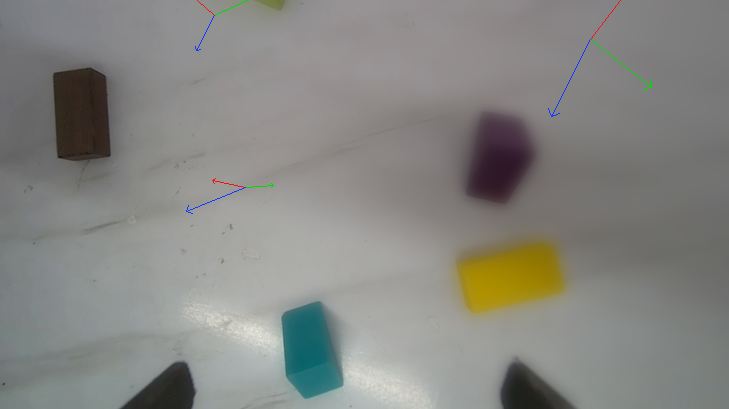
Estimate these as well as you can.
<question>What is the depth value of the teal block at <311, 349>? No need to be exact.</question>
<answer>8 in, roughly.</answer>
